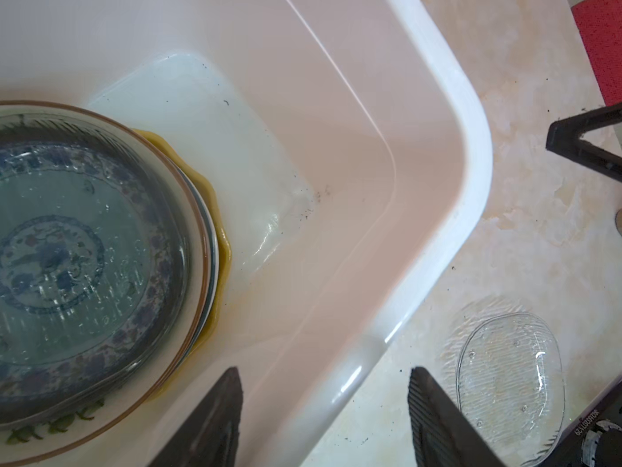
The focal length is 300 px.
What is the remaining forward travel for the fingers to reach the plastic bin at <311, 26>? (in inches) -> 4.7 inches
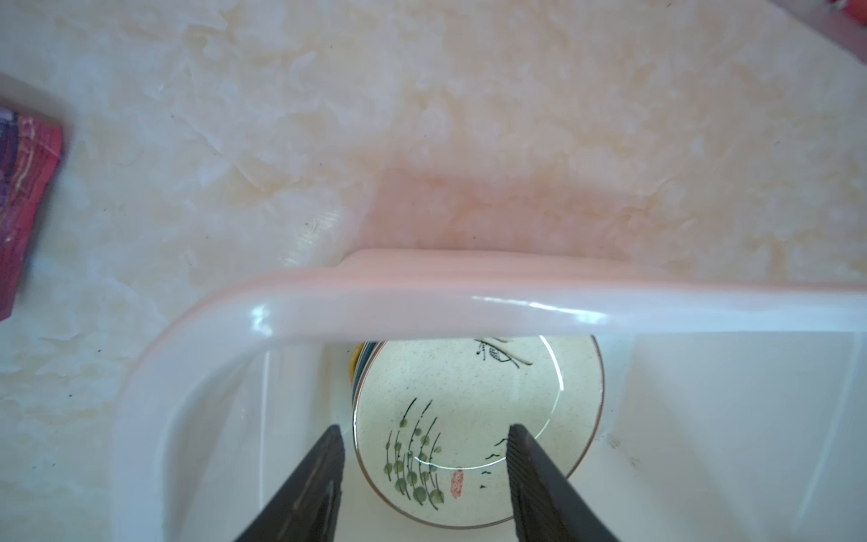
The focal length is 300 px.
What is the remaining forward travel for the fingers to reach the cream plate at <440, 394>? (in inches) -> 3.0 inches
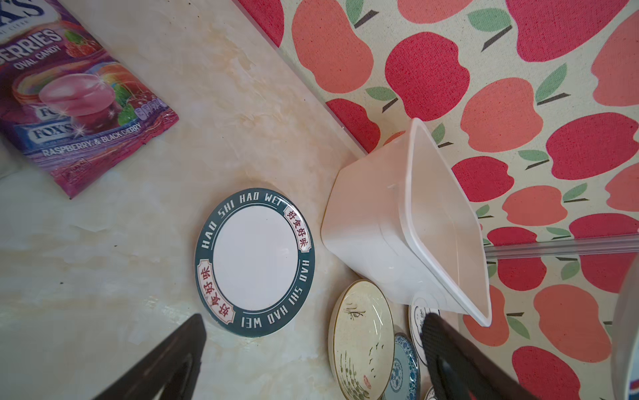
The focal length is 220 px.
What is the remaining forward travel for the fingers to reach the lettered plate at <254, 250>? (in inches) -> 7.2 inches
